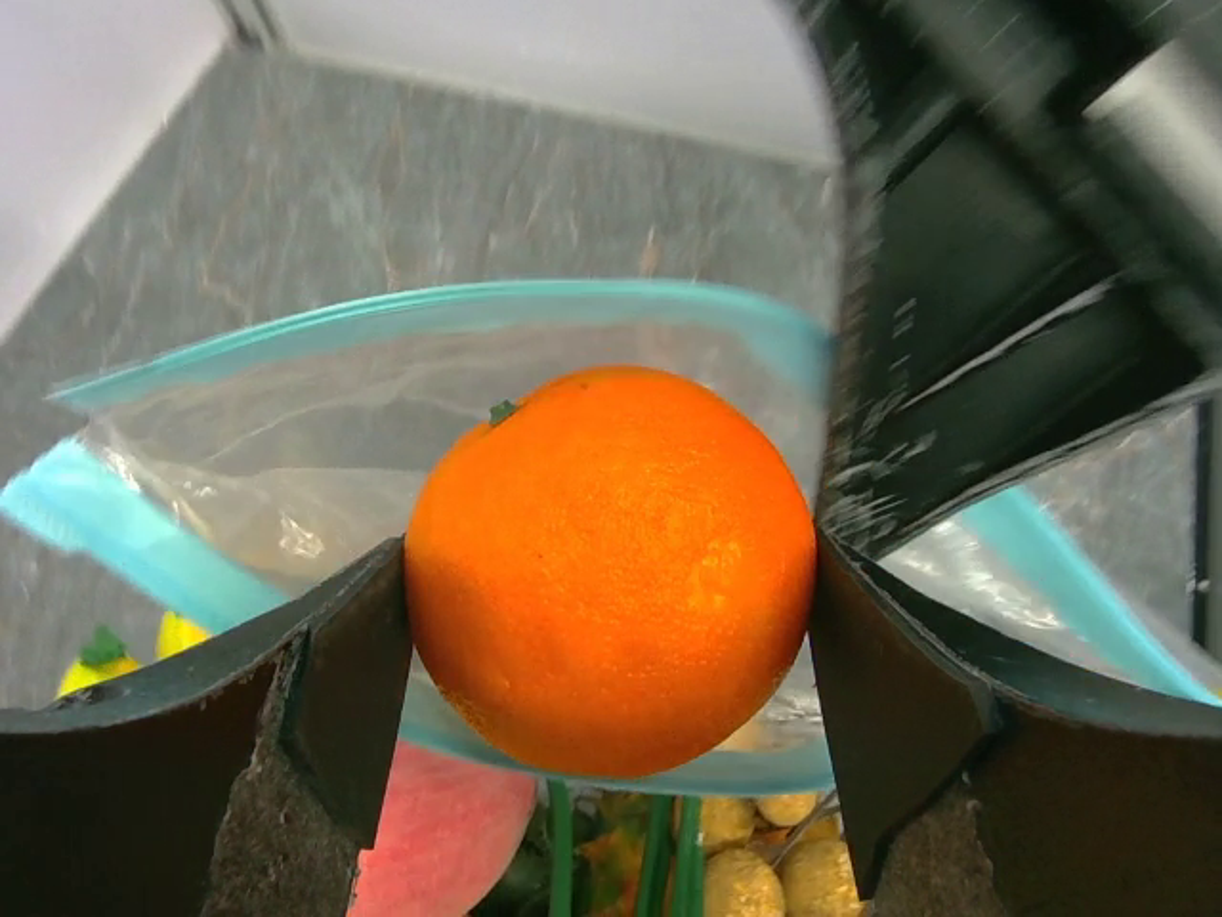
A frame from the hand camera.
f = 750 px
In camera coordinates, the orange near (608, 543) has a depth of 11.4 centimetres.
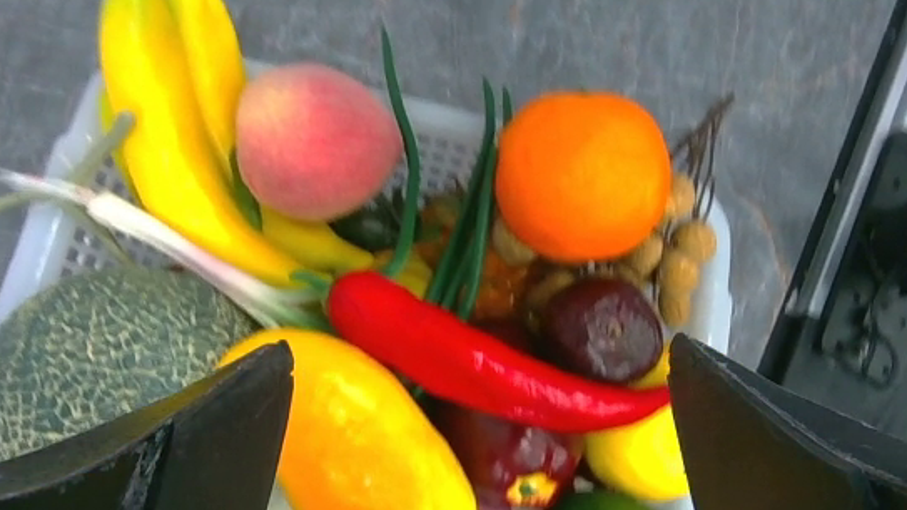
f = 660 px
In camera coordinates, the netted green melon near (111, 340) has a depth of 24.0 centimetres.
